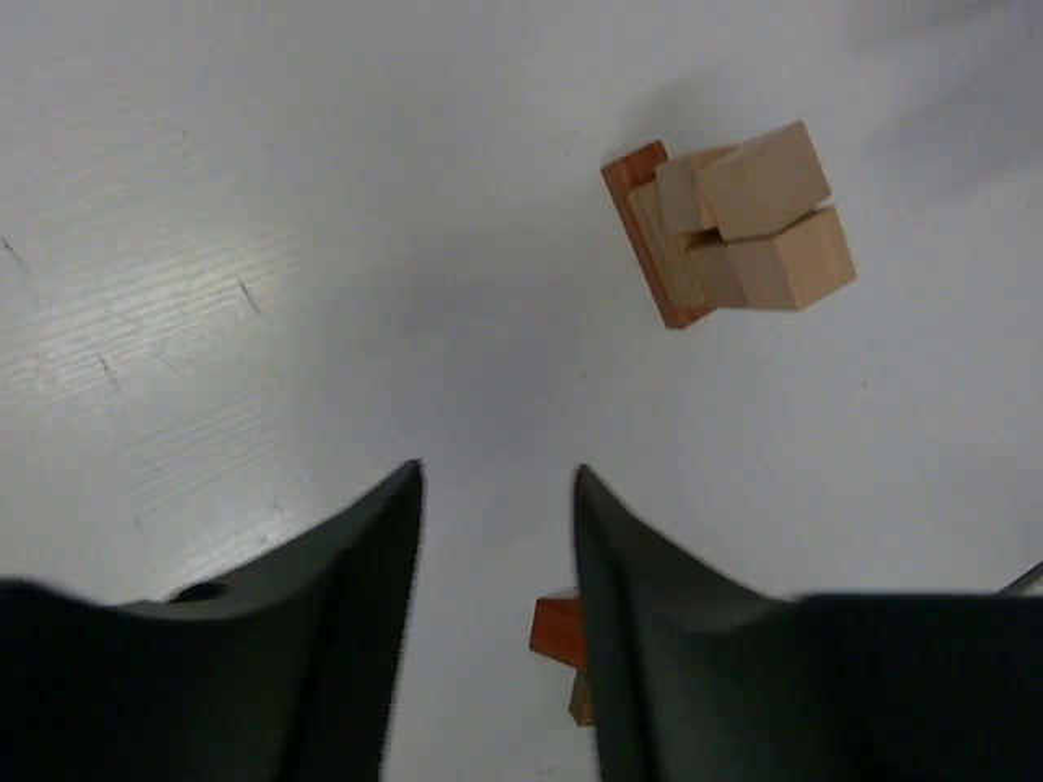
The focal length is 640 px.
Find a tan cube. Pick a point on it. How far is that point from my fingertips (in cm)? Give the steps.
Where the fingertips would meet: pixel (493, 471), depth: about 14.9 cm
Tan cube: pixel (794, 267), depth: about 23.1 cm
Forward = object depth - fingertip depth = 23.1 - 14.9 = 8.2 cm
Right of the fingertips: about 10.6 cm
Down from the fingertips: about -6.4 cm
Total distance = sqrt(forward^2 + right^2 + down^2) = sqrt(8.2^2 + 10.6^2 + (-6.4)^2) = 14.9 cm
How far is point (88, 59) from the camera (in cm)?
24.5
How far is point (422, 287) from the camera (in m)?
0.30
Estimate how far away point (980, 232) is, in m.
0.39
